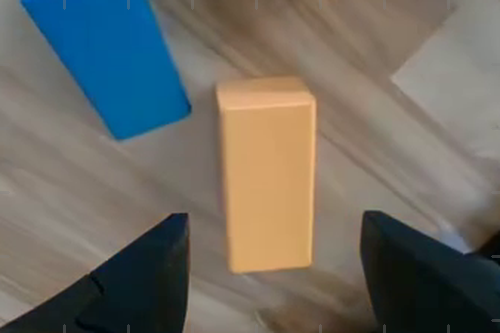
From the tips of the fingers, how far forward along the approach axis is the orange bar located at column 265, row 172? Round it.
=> 4 centimetres
